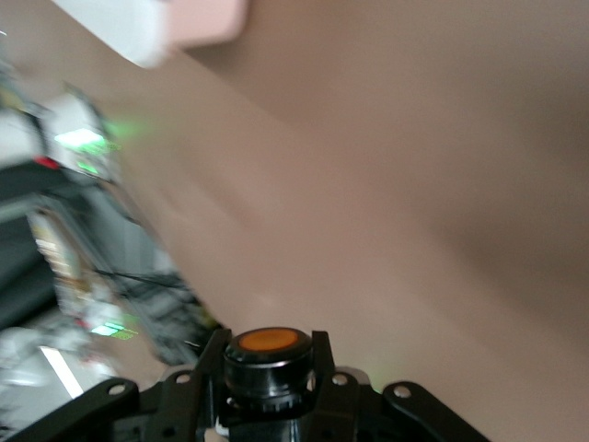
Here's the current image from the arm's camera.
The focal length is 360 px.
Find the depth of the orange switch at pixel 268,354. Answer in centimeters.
15.0 centimeters
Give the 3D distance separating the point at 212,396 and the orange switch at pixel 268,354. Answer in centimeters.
3.0 centimeters
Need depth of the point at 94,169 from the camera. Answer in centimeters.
98.6 centimeters
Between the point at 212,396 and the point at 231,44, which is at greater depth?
the point at 231,44
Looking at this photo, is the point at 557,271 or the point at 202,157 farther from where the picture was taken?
the point at 202,157
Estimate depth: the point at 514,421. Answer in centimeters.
42.5 centimeters
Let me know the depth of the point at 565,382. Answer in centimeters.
36.9 centimeters
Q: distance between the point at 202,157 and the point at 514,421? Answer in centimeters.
60.9 centimeters
